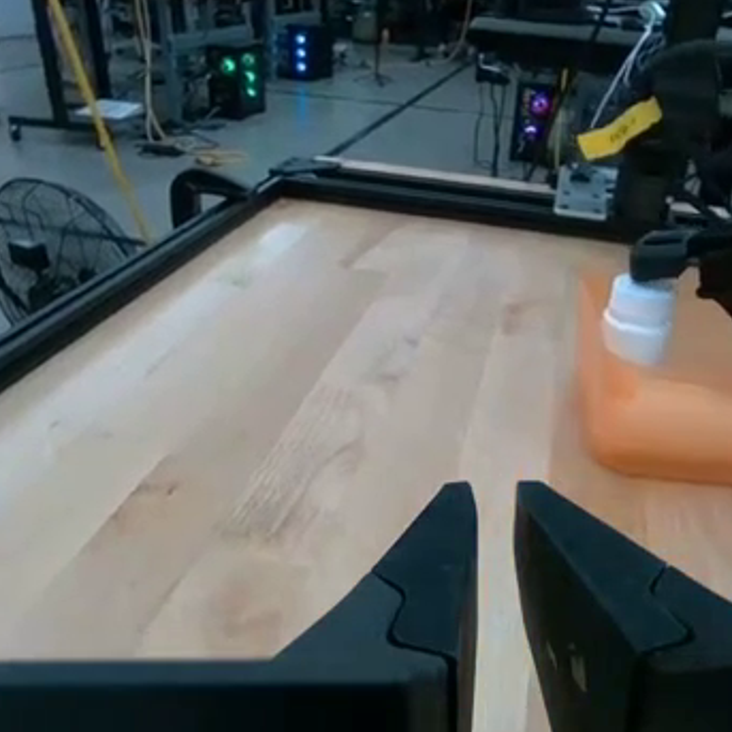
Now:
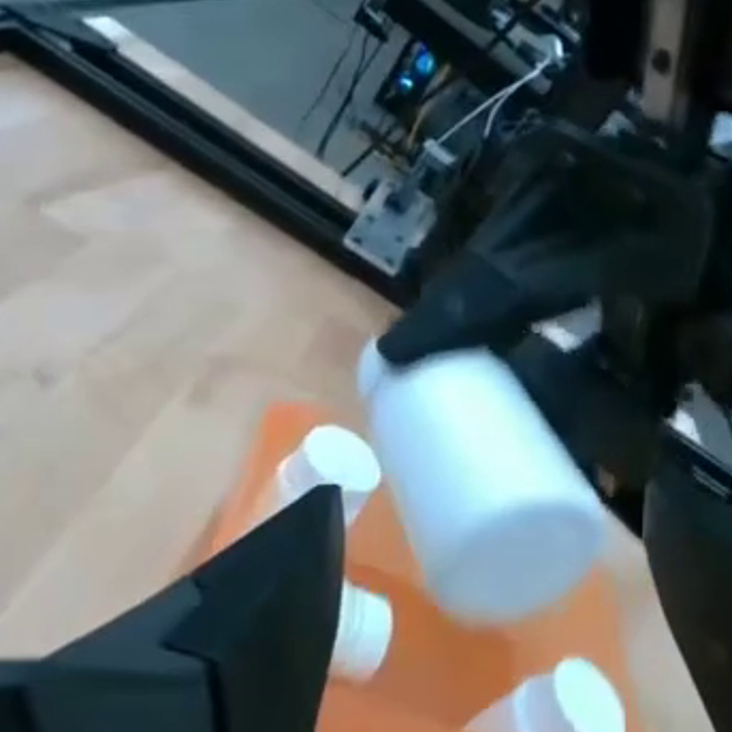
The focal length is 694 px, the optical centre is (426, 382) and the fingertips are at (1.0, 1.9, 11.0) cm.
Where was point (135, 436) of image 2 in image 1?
[483, 356]
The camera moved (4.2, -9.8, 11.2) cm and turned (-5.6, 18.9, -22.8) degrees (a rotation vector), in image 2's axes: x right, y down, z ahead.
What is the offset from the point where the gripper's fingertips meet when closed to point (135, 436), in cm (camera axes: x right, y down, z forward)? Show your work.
In image 1: (483, 356)
Lens distortion: small
Corrected for the turn = (483, 356) rotated by (5.6, -18.9, 22.8) degrees = (276, 266)
Parallax in y = 266 - 436 = -170 px
Pixels from centre = 266 - 382 = -116 px
Depth = (focal length · move down - pixels from centre · move ahead) / parallax = (694 · (-9.8) - (-116) · 11.2) / (-170) = (-6801.2 - (-1299.2)) / (-170) = -5502 / (-170) = 32.4 cm
Right of the camera = (x - centre x) · depth / focal length = (135 - 426) · 32.4 / 694 = -13.6 cm
Down from the camera = (y - centre y) · depth / focal length = (436 - 382) · 32.4 / 694 = 2.5 cm
From the fingertips = (right, down, depth) - fingertips = (-13.6, 2.5, 32.4) - (1.0, 1.9, 11.0) = (-14.6, 0.6, 21.4) cm
Would the fingertips close on that exact spot? no
